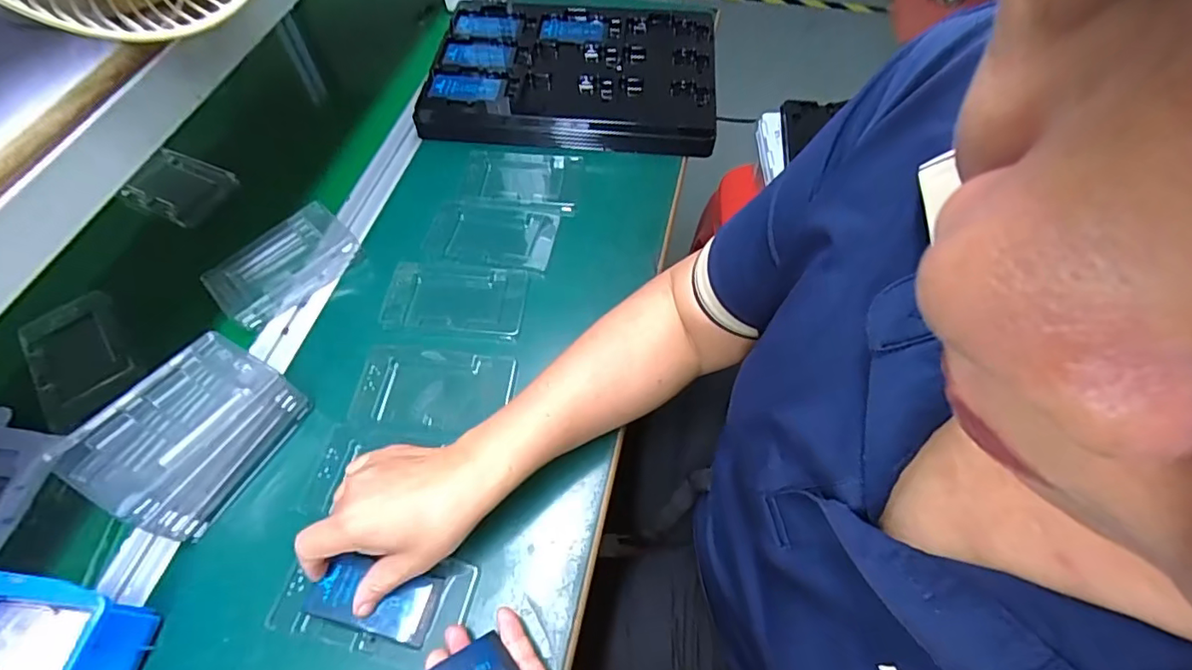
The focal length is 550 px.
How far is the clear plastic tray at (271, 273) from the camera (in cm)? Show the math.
Opposite edges: (220, 309), (346, 226)
Physical size ≈ 14.2 cm
Size in the image = √((346 - 220)² + (309 - 226)²) = 151 px
Distance from the camera = focal length × physical size / size in the image = 550 × 14.2 / 151 = 51.7 cm
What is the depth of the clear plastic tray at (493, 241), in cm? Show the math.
Opposite edges: (430, 226), (556, 240)
Physical size ≈ 12.8 cm
Size in the image = √((556 - 430)² + (240 - 226)²) = 127 px
Distance from the camera = focal length × physical size / size in the image = 550 × 12.8 / 127 = 55.4 cm
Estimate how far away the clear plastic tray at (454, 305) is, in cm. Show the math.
Opposite edges: (386, 293), (525, 305)
Physical size ≈ 13.1 cm
Size in the image = √((525 - 386)² + (305 - 293)²) = 140 px
Distance from the camera = focal length × physical size / size in the image = 550 × 13.1 / 140 = 51.5 cm
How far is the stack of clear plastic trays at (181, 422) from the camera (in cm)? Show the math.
Opposite edges: (247, 351), (108, 514)
Physical size ≈ 15.8 cm
Size in the image = √((247 - 108)² + (514 - 351)²) = 214 px
Distance from the camera = focal length × physical size / size in the image = 550 × 15.8 / 214 = 40.6 cm
